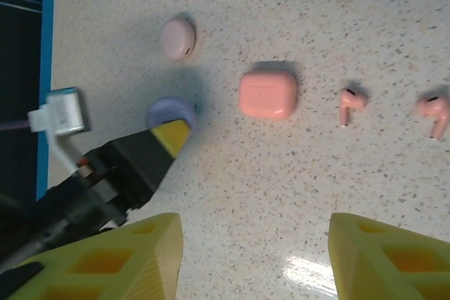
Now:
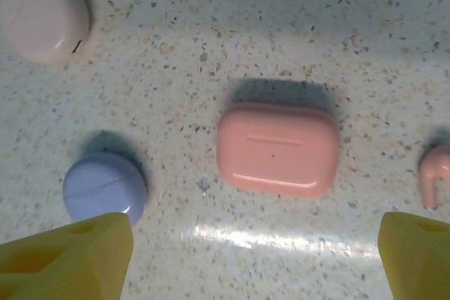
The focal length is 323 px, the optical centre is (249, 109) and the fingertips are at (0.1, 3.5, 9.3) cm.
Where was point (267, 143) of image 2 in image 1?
[257, 87]
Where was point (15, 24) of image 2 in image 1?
[165, 42]
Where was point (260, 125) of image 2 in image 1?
[255, 79]
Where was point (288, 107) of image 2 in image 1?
[272, 71]
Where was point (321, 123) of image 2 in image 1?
[284, 76]
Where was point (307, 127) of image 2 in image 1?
[275, 78]
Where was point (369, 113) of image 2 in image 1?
[315, 75]
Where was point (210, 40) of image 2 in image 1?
[243, 44]
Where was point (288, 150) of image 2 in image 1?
[267, 91]
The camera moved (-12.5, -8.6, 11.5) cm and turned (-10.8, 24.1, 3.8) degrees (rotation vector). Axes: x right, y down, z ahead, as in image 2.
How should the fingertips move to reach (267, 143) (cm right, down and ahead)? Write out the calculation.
Same point in image 1: (257, 87)
Lens distortion: small
With the camera's turn undone = (257, 87) rotated by (10.8, -24.1, -3.8) degrees = (108, 23)
Parallax in x = 108 - 267 = -159 px
Pixels from centre = 108 - 249 = -141 px
Depth = (focal length * move right - pixels from centre * move ahead) / parallax = (323 * (-12.5) - (-141) * 11.5) / (-159) = (-4037.5 - (-1621.5)) / (-159) = -2416 / (-159) = 15.2 cm
Right of the camera = (x - centre x) * depth / focal length = (267 - 249) * 15.2 / 323 = 0.8 cm
Down from the camera = (y - centre y) * depth / focal length = (143 - 109) * 15.2 / 323 = 1.6 cm
From the fingertips = (right, down, depth) - fingertips = (0.8, 1.6, 15.2) - (0.1, 3.5, 9.3) = (0.7, -1.9, 5.9) cm
Is that point where the fingertips would close? no
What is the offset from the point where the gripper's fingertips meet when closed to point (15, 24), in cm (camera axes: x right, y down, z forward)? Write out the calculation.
Same point in image 1: (165, 42)
Lens distortion: small
With the camera's turn undone = (165, 42) rotated by (10.8, -24.1, -3.8) degrees = (-32, -39)
Parallax in y = -39 - 24 = -63 px
Pixels from centre = -39 - 109 = -148 px
Depth = (focal length * move down - pixels from centre * move ahead) / parallax = (323 * (-8.6) - (-148) * 11.5) / (-63) = (-2777.8 - (-1702)) / (-63) = -1075.8 / (-63) = 17.1 cm
Right of the camera: about -12.6 cm
Down from the camera: about -4.6 cm
From the fingertips = (right, down, depth) - fingertips = (-12.6, -4.6, 17.1) - (0.1, 3.5, 9.3) = (-12.7, -8.1, 7.8) cm
Is that point where the fingertips would close? no
